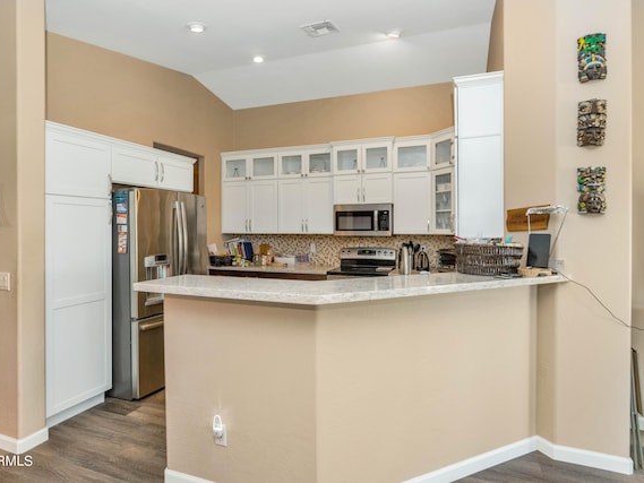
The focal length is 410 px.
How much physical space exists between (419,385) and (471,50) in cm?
346

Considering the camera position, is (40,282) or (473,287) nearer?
(473,287)

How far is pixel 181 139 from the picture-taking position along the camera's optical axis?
490 centimetres

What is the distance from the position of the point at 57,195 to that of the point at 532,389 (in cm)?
344

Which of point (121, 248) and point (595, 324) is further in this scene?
point (121, 248)

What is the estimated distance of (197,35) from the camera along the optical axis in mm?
3837

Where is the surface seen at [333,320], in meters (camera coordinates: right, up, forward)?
(0.05, -0.37, 1.91)

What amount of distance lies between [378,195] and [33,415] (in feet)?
12.3

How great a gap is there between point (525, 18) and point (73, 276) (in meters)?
3.59

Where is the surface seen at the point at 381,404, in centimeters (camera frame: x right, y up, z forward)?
(30, -82, 207)

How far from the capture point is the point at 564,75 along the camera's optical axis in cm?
254

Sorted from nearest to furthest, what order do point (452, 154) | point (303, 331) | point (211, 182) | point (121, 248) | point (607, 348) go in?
point (303, 331), point (607, 348), point (121, 248), point (452, 154), point (211, 182)

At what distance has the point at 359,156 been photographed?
4.89 meters

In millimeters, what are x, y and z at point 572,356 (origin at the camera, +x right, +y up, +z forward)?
(1513, -699, 2530)

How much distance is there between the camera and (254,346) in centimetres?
198

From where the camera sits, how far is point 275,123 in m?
5.57

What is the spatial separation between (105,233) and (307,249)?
2.70 metres

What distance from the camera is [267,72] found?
4.91 metres

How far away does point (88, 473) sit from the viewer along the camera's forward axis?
234 cm

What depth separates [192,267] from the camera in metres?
3.98

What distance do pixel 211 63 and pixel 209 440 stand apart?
13.0 feet

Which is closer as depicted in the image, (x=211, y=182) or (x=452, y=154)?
(x=452, y=154)

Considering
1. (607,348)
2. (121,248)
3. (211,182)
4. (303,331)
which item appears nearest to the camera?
(303,331)
